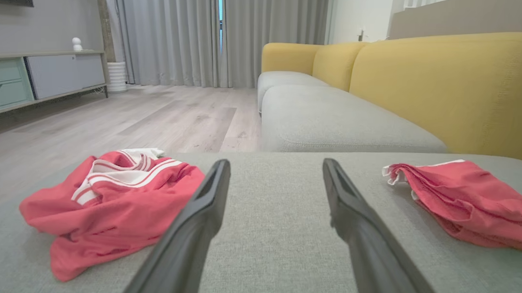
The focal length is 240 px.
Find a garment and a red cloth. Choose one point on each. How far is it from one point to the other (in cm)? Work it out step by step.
Garment: at (108, 211), depth ~ 22.1 cm
Red cloth: at (482, 212), depth ~ 23.9 cm
Offset in the image plane ~ 37.5 cm
Depth offset = 23.9 - 22.1 = 1.8 cm
Straight-line distance = sqrt(offset in the image plane**2 + depth offset**2) = sqrt(37.5**2 + 1.8**2) = 37.5 cm
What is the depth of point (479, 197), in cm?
24.8
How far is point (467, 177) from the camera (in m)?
0.30
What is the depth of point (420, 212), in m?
0.30
